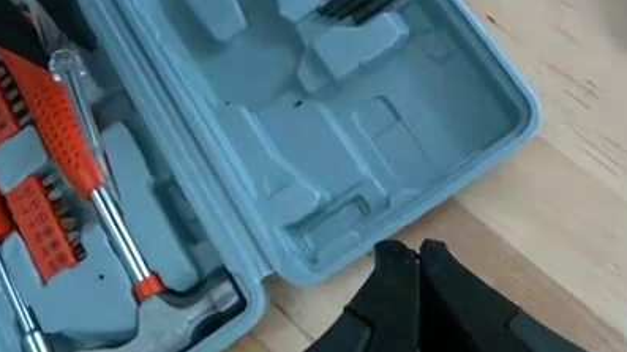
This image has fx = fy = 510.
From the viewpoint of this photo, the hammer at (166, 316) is 8.6 in away.
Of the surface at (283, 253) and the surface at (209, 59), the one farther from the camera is the surface at (209, 59).
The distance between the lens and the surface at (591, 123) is 8.0 in.
